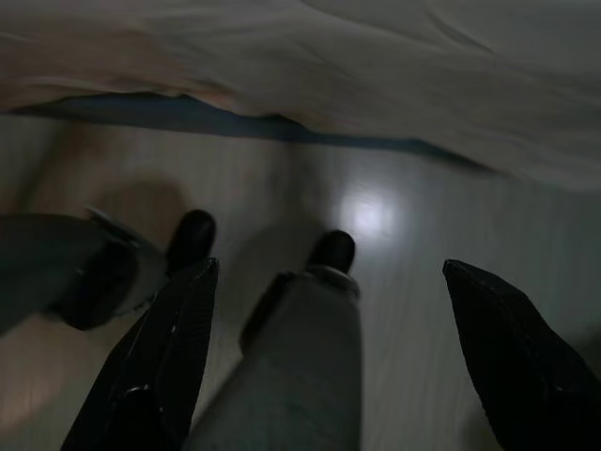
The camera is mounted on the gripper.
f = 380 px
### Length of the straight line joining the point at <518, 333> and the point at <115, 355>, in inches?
Around 3.1 inches.

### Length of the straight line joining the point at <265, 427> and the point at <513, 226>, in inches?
Around 23.8 inches.

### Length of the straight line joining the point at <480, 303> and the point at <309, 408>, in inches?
Around 3.1 inches.

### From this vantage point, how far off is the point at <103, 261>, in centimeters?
Around 32.9 centimeters.

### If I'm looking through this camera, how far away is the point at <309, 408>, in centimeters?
Around 13.7 centimeters.

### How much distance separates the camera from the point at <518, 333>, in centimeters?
Around 7.6 centimeters.

